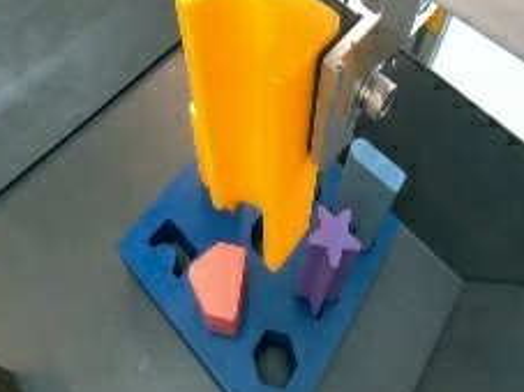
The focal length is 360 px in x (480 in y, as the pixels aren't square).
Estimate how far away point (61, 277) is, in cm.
42.6
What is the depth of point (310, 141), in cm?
14.0
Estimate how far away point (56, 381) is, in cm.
38.0
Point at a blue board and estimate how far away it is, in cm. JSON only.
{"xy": [185, 213], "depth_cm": 41.2}
